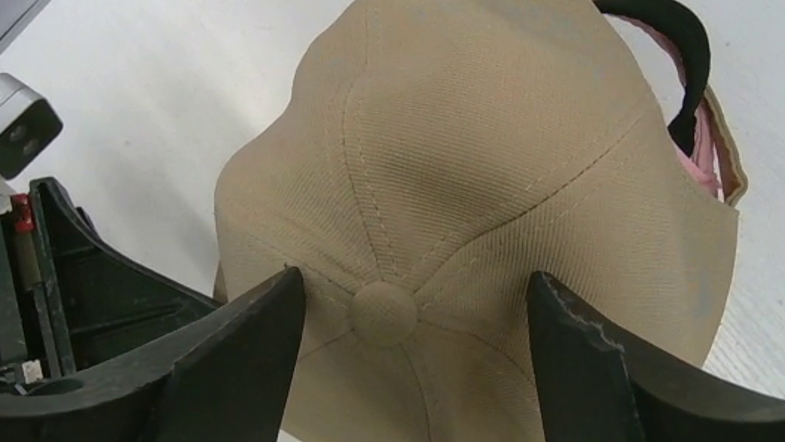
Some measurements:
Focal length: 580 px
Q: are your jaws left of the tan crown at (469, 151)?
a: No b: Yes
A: b
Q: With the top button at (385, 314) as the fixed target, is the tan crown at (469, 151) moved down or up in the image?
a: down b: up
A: a
